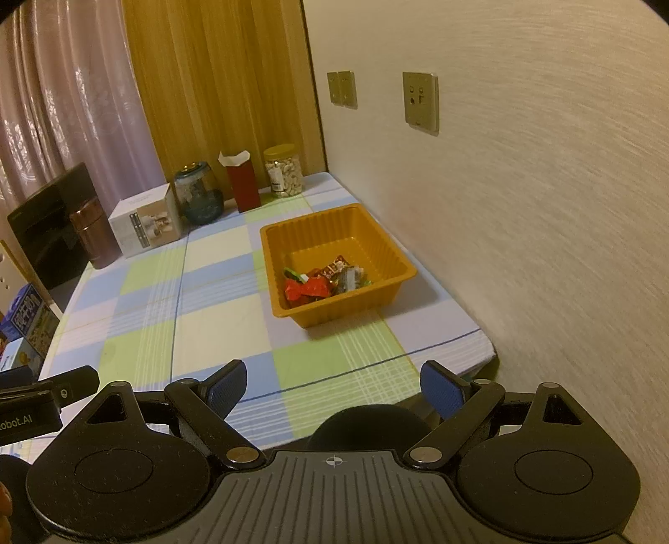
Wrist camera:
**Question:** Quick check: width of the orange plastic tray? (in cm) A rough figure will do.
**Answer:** 22

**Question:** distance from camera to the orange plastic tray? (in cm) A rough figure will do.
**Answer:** 65

